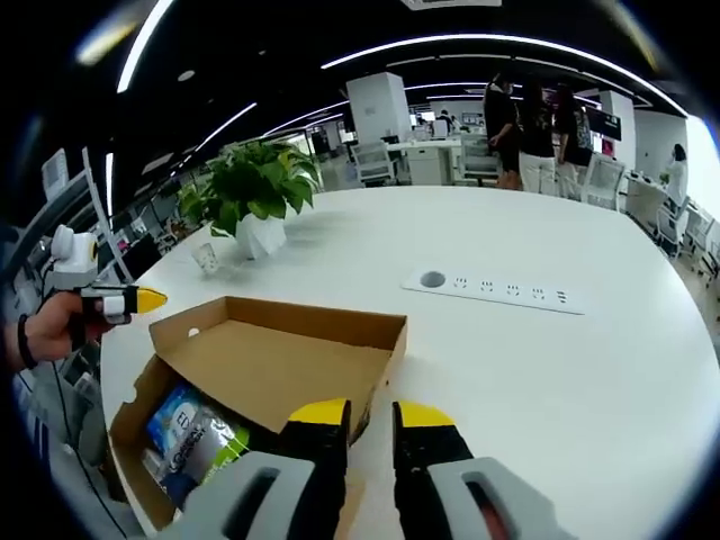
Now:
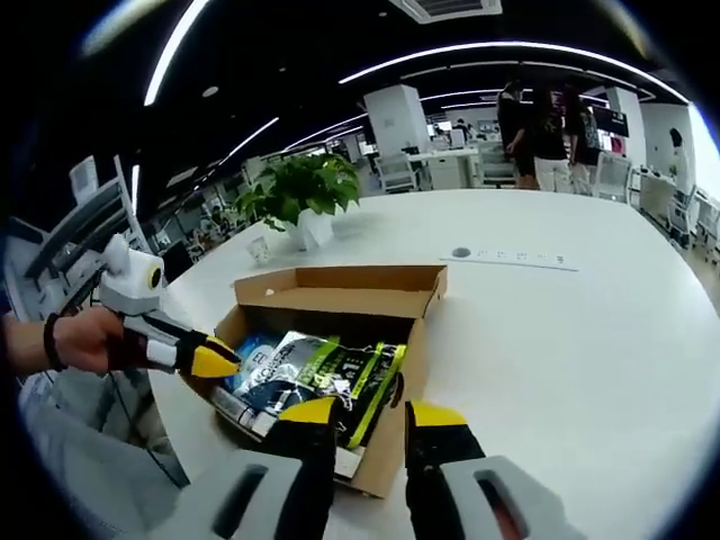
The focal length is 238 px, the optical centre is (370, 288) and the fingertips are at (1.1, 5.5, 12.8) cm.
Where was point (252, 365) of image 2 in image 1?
[177, 427]
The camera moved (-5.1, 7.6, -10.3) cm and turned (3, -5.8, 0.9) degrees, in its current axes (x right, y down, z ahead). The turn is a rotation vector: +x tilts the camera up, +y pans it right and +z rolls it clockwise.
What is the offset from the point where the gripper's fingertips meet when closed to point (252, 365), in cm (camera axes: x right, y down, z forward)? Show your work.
Same point in image 1: (177, 427)
Lens distortion: too large to triangulate
Estimated depth: about 30.7 cm
Right of the camera: about -17.3 cm
Down from the camera: about 11.2 cm
Offset = (right, down, depth) - fingertips = (-17.3, 11.2, 30.7) - (1.1, 5.5, 12.8) = (-18.4, 5.7, 17.9) cm
Would closing now pinch that exact spot? no
